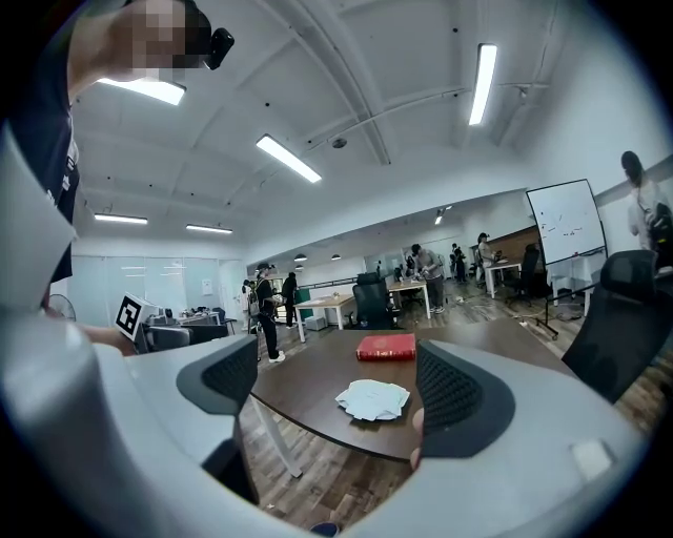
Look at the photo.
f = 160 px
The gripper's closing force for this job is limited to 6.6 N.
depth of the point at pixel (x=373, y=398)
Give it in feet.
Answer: 1.3
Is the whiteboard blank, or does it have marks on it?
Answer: It has some marks on it.
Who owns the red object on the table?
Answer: I can't tell who owns it from the photo.
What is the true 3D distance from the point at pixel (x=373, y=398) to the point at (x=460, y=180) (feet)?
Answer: 12.4
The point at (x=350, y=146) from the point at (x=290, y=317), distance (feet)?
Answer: 15.0
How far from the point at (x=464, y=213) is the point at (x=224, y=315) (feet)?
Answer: 29.0
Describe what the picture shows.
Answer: A wide-angle view from a gripper shows a dark table with a red book-like object and a crumpled pale item on it, in a bright office where several people are standing among desks and chairs.
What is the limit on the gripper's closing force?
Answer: The closing force is limited to 6.6 N.
